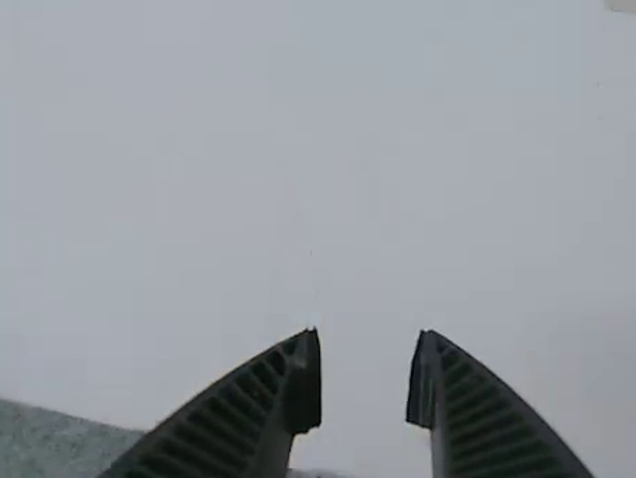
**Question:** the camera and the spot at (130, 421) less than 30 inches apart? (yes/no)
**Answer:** Yes.

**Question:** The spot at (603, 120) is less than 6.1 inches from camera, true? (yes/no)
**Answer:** No.

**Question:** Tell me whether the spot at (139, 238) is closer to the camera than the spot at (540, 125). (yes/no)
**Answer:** No.

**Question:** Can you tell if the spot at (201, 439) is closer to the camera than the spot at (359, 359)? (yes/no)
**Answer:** Yes.

